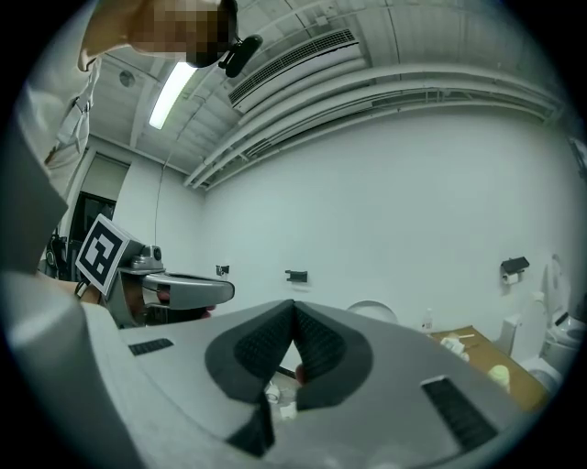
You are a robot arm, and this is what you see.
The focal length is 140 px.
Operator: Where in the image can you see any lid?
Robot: [371, 310]
